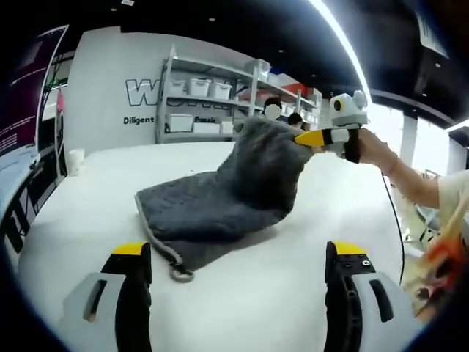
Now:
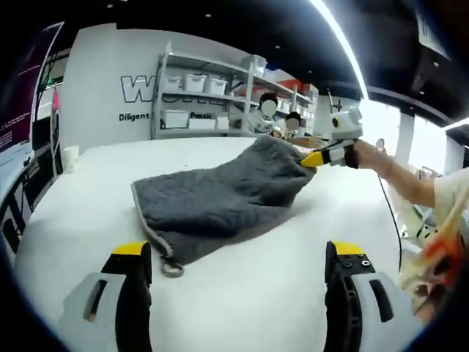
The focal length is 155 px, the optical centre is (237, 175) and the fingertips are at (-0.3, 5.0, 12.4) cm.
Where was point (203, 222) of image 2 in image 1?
[208, 229]
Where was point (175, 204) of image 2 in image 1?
[180, 212]
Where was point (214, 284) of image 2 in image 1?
[221, 289]
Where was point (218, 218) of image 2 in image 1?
[222, 224]
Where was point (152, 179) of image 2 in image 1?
[156, 188]
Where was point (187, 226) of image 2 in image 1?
[192, 233]
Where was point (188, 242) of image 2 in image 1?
[195, 249]
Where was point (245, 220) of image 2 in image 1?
[249, 223]
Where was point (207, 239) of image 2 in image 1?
[213, 245]
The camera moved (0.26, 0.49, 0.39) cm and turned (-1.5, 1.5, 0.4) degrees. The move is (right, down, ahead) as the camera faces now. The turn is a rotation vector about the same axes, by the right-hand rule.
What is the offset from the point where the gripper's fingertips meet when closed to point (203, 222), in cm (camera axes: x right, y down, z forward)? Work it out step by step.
Match in image 1: (208, 229)
Lens distortion: small
With the camera's turn undone = (208, 229) rotated by (1.5, -1.5, -0.4) degrees = (204, 225)
Parallax in y = 225 - 222 = 3 px, too small to triangulate
Depth by eye ≈ 19.6 cm
Right of the camera ≈ -4.5 cm
Down from the camera ≈ 6.2 cm
From the fingertips = (right, down, depth) - fingertips = (-4.5, 6.2, 19.6) - (-0.3, 5.0, 12.4) = (-4.2, 1.2, 7.2) cm
If I closed now, would that point be between the fingertips? no
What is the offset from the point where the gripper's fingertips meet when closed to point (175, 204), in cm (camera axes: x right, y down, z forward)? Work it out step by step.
Match in image 1: (180, 212)
Lens distortion: small
With the camera's turn undone = (180, 212) rotated by (1.5, -1.5, -0.4) degrees = (176, 208)
Parallax in y = 208 - 204 = 4 px, too small to triangulate
Depth by eye ≈ 21.9 cm
Right of the camera ≈ -9.4 cm
Down from the camera ≈ 4.3 cm
From the fingertips = (right, down, depth) - fingertips = (-9.4, 4.3, 21.9) - (-0.3, 5.0, 12.4) = (-9.1, -0.7, 9.5) cm
If I closed now, would that point be between the fingertips? no
